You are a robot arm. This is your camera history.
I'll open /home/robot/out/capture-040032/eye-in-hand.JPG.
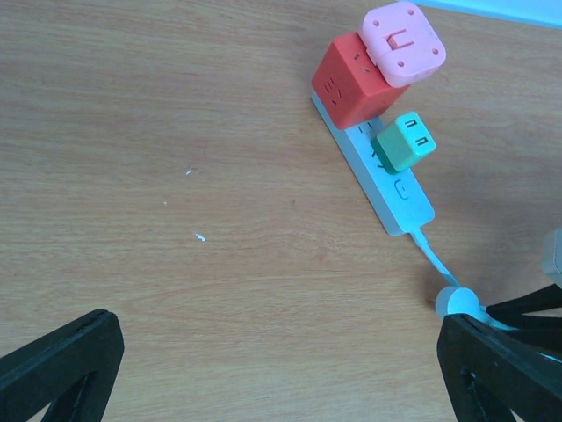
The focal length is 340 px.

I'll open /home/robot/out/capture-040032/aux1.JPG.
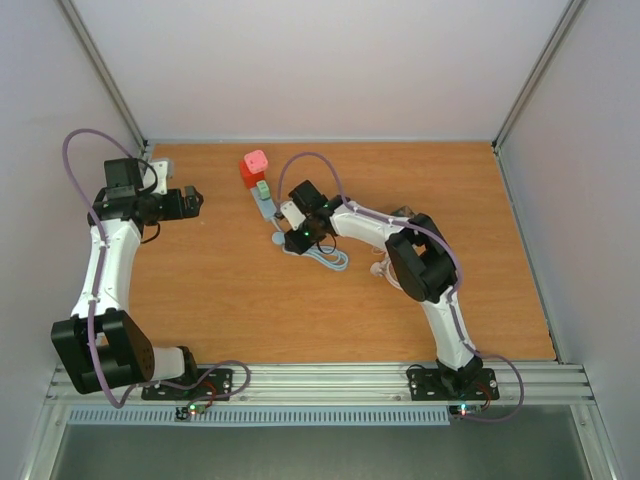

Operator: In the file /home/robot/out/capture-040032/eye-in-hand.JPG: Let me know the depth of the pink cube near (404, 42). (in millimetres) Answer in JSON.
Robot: {"estimate_mm": 272}
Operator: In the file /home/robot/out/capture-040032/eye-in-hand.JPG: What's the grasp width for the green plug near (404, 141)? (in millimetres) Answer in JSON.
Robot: {"estimate_mm": 50}
